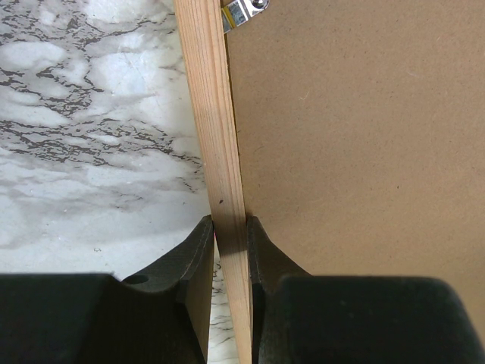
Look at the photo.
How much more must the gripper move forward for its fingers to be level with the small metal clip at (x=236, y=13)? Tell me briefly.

The small metal clip at (x=236, y=13): 1.6 in.

